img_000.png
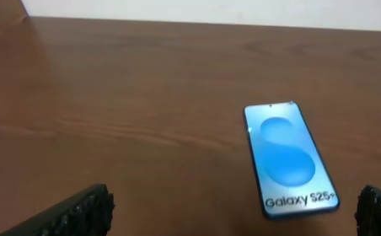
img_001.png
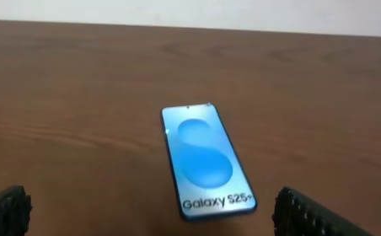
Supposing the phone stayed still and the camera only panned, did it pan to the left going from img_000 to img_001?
no

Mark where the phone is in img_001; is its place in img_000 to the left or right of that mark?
right

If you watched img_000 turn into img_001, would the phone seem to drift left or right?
left

